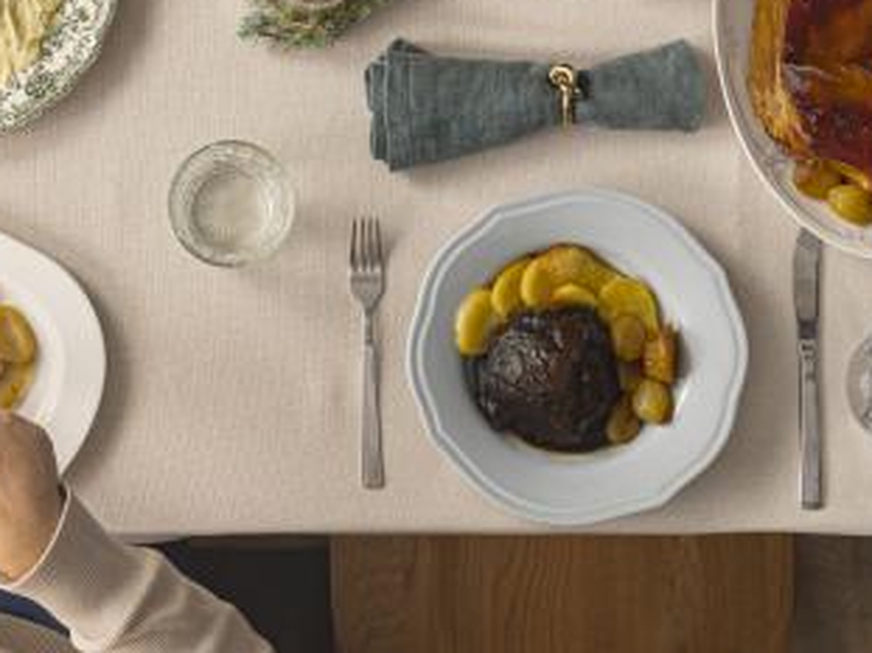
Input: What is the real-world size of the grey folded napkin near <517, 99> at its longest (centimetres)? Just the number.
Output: 24
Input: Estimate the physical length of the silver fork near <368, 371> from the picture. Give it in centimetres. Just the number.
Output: 20
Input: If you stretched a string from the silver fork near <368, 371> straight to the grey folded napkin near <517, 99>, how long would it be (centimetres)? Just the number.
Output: 23
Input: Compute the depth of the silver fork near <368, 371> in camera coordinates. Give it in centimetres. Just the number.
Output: 125
